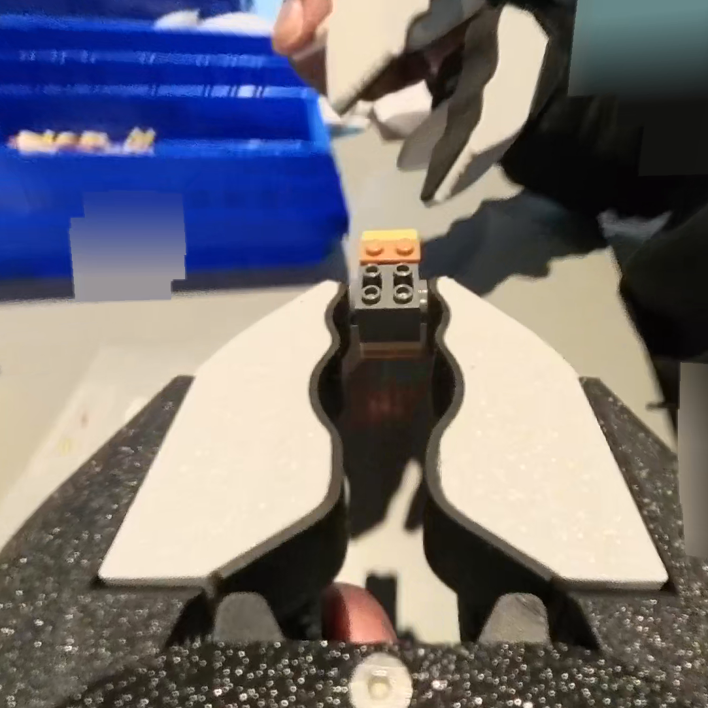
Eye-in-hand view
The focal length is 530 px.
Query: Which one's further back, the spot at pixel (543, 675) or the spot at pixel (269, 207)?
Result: The spot at pixel (269, 207) is further away.
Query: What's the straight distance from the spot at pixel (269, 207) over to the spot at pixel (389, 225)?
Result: ~12.7 cm
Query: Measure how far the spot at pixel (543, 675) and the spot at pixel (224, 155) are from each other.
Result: Somewhere around 32.7 cm.
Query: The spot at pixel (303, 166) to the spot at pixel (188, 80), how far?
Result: approx 22.2 cm
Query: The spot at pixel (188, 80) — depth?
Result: Close to 47.4 cm.
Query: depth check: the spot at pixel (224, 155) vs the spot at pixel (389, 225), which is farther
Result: The spot at pixel (389, 225), it's more distant.
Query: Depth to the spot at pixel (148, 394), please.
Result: About 32.4 cm.
